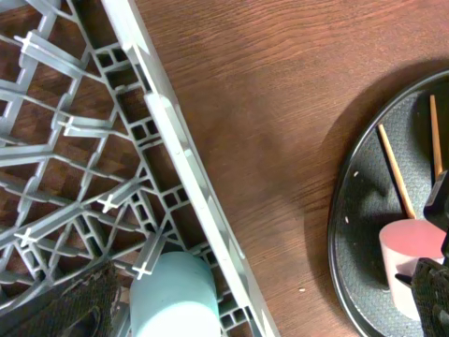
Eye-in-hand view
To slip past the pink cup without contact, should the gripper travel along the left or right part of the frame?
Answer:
left
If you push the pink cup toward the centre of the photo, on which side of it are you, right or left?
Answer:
right
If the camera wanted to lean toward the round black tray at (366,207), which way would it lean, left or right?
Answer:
right
